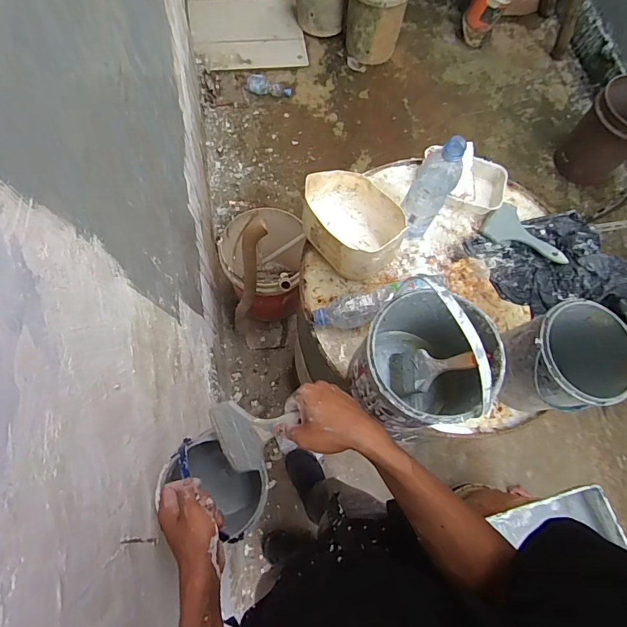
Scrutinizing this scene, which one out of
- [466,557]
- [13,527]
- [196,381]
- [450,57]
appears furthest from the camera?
[450,57]

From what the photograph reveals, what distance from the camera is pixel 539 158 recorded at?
2.138 m

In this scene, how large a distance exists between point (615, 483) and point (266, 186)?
2.024 m

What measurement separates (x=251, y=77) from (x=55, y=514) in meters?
2.388

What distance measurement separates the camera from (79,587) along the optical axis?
0.375 metres

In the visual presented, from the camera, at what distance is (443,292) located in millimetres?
460

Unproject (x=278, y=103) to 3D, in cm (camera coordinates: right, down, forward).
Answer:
(-19.0, -114.4, 219.8)

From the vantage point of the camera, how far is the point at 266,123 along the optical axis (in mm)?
2133

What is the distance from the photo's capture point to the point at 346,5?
2207mm

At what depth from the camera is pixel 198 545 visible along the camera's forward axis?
1.436ft

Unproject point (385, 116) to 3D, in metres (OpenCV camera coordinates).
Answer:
(0.387, -1.055, 2.163)

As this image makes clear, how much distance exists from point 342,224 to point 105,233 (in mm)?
425

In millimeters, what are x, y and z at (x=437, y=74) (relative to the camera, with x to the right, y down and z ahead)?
(736, -1420, 2398)

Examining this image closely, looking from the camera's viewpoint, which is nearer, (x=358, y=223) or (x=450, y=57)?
(x=358, y=223)

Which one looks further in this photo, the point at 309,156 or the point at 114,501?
the point at 309,156

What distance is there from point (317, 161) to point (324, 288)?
4.890ft

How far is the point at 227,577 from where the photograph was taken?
1.087 m

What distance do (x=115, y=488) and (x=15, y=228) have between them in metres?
0.311

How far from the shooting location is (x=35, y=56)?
1.412 ft

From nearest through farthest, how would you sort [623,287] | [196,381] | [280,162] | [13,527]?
1. [13,527]
2. [623,287]
3. [196,381]
4. [280,162]

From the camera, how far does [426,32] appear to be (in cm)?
238.0

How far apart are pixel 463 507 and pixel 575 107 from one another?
8.848 ft

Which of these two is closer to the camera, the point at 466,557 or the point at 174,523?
the point at 466,557
